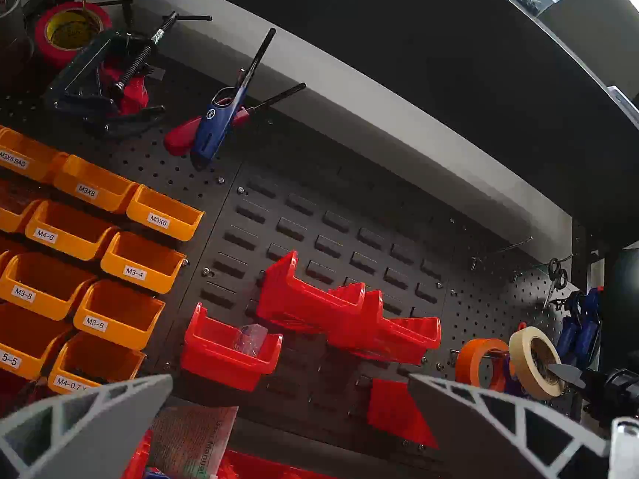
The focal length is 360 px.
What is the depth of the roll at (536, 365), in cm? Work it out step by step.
True span ≈ 11.1 cm
Opposite edges: (521, 329), (550, 398)
Span in the image = √((550 - 521)² + (398 - 329)²) = 75 px
Distance from the camera = focal length · true span / span in the image = 360 · 11.1 / 75 = 53.3 cm
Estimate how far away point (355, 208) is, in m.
0.66
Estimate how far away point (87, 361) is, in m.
0.45
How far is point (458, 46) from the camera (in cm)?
58.9
